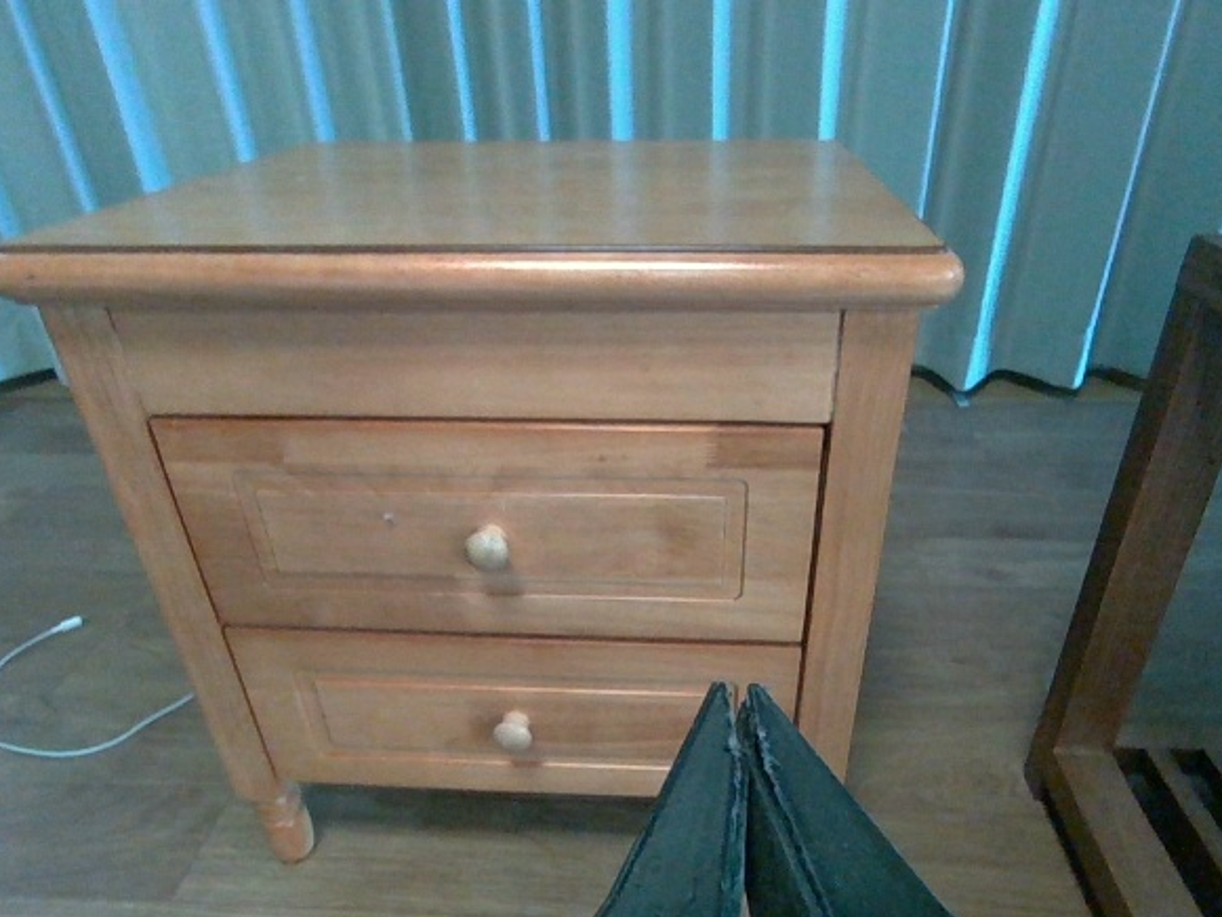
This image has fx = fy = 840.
Query: How long is the drawer near (324, 524) physically?
Result: ~368 mm
Query: Find the distance between the drawer near (324, 524) and the camera.
Result: ~489 mm
